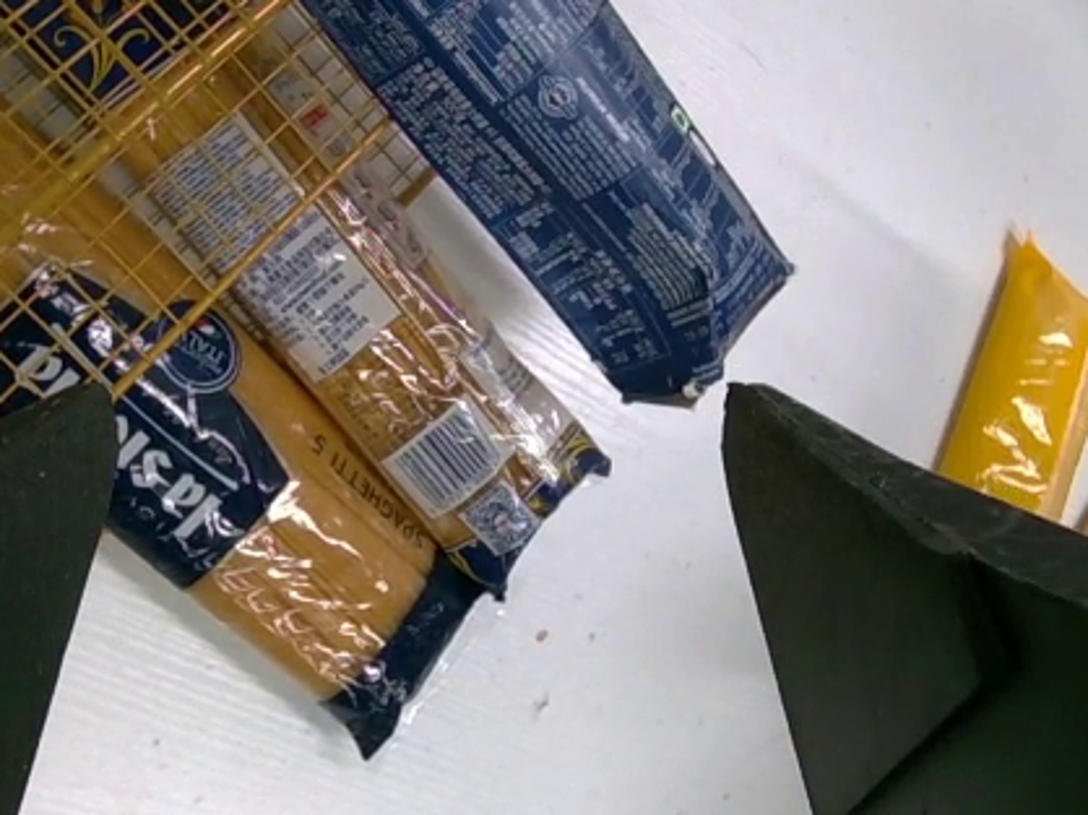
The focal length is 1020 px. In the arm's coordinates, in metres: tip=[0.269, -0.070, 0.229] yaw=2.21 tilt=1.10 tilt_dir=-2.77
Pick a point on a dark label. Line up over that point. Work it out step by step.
Dark label: at (199, 475)
Spot straight below the gripper: (149, 426)
Error right in the image ≈ 0.016 m
Error up in the image ≈ -0.016 m
Image right, in the arm's axes = (cos(yaw), sin(yaw)) = (cos(2.21), sin(2.21)) = (-0.597, 0.803)
Image up, in the arm's axes = (-sin(yaw), cos(yaw)) = (-0.803, -0.597)
Move = error right × image right + error up × image up = 0.016 × (-0.597, 0.803) + (-0.016) × (-0.803, -0.597) = (0.003, 0.022) m
New position = tip + move = (0.269, -0.070) + (0.003, 0.022) = (0.272, -0.048) m
Distance to move = √(0.003² + 0.022²) = 0.022 m
Lined up before moving (within 0.02 m)? 0.022 ≥ 0.02, so no
